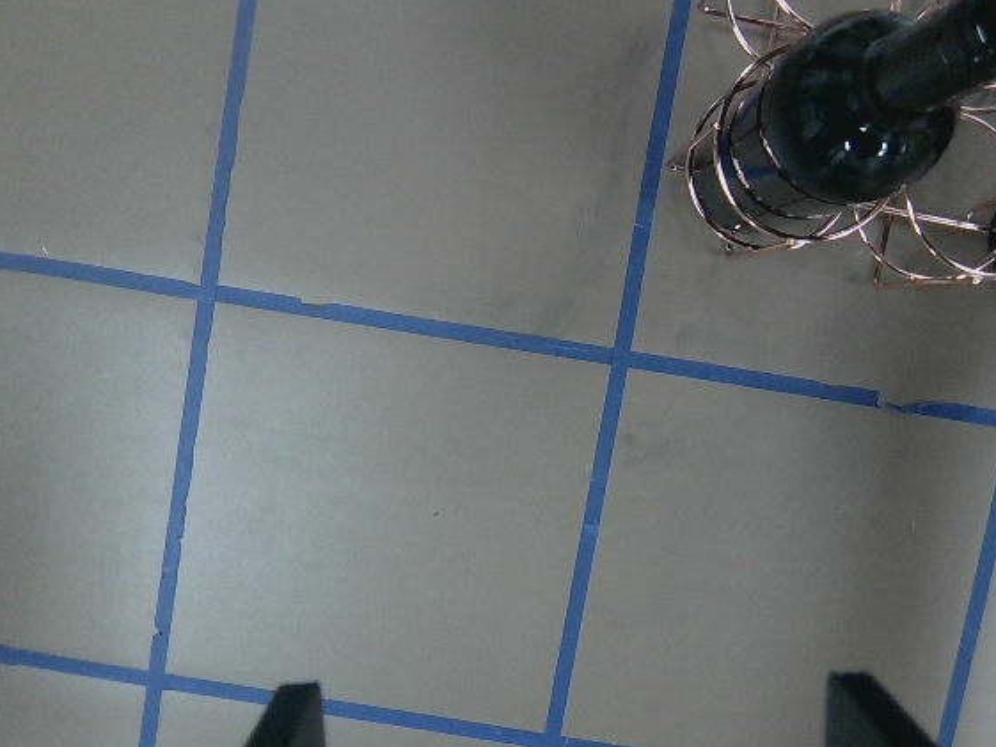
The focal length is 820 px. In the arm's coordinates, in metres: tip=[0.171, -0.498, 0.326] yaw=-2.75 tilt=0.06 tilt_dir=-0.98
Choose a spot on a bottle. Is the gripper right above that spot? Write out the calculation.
Bottle: at (849, 117)
Going straight down, the gripper lands at: (537, 470)
Offset right in the image ≈ 0.111 m
Offset up in the image ≈ 0.152 m
Image right, in the arm's axes = (cos(yaw), sin(yaw)) = (cos(-2.75), sin(-2.75)) = (-0.924, -0.382)
Image up, in the arm's axes = (-sin(yaw), cos(yaw)) = (0.382, -0.924)
Move = offset right × image right + offset up × image up = 0.111 × (-0.924, -0.382) + 0.152 × (0.382, -0.924) = (-0.045, -0.183) m
Goal = tip + move = (0.171, -0.498) + (-0.045, -0.183) = (0.126, -0.681) m
Length of the move = √((-0.045)² + (-0.183)²) = 0.188 m
Lined up (within 0.02 m)? 0.188 ≥ 0.02, so no
